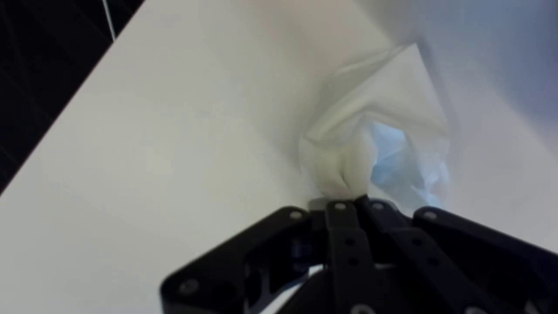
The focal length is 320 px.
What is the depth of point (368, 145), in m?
0.149
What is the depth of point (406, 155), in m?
0.158
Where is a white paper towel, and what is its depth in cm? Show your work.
Position in the image: (375, 143)
Opposite edges: (299, 154), (445, 120)
Span in pixels = sqrt((445 - 299)**2 + (154 - 120)**2) = 150 px
Physical span ~ 7.6 cm
Distance = focal length * physical span / span in pixels = 320 * 7.6 / 150 = 16.2 cm
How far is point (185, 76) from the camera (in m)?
0.177
